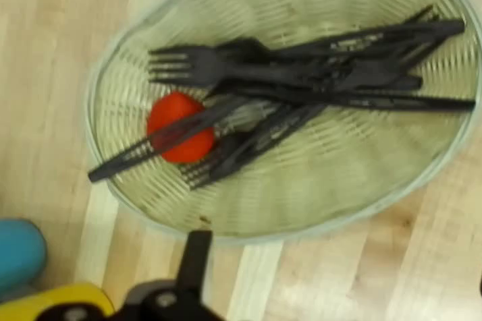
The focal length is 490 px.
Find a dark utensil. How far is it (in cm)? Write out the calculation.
Pixel: (185, 128)
Edges: (89, 177), (247, 98)
Size in the image = √((247 − 89)² + (177 − 98)²) = 177 px
Actual size ≈ 10.5 cm
Distance from the camera = focal length × actual size ÷ size in the image = 490 × 10.5 ÷ 177 = 29.1 cm
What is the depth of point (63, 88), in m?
0.395
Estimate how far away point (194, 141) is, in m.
0.305
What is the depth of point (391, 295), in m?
0.327
